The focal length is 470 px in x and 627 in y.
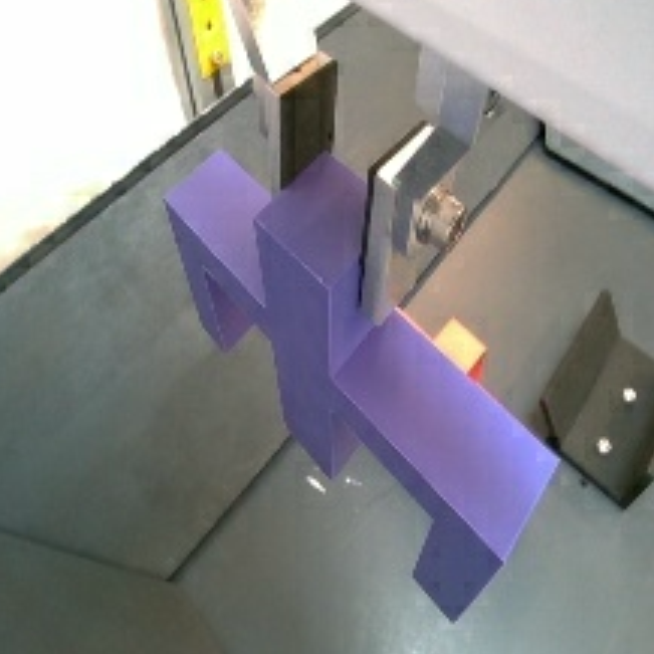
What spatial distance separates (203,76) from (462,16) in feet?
1.33

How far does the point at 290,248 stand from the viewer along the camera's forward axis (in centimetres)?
14.0

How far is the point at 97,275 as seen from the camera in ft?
1.12

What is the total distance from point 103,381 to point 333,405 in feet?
0.76

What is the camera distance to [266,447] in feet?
1.31

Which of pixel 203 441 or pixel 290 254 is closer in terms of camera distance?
pixel 290 254

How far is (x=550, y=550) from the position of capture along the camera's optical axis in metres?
0.37

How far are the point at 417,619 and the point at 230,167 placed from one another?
0.910ft

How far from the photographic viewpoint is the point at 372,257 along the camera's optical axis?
13.3cm

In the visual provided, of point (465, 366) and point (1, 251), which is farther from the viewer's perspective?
point (1, 251)

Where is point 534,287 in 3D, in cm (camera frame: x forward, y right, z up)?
(49.3, 21.4, 3.0)

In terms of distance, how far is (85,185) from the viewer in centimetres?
39.5

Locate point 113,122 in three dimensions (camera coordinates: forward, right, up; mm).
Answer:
(396, -182, 131)

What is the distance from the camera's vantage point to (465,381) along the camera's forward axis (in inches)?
6.37

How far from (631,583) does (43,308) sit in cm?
45.6

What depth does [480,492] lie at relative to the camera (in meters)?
0.14

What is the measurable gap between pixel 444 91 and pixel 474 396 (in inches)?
3.13

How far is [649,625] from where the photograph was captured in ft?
1.12

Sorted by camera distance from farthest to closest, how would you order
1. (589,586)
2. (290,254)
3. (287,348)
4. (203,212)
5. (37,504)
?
1. (589,586)
2. (37,504)
3. (203,212)
4. (287,348)
5. (290,254)

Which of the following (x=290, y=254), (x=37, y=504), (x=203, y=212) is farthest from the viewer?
(x=37, y=504)

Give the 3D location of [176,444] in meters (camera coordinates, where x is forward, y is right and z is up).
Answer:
(0.361, -0.117, -0.069)

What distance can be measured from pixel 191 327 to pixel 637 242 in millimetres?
473

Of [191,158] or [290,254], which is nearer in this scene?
[290,254]
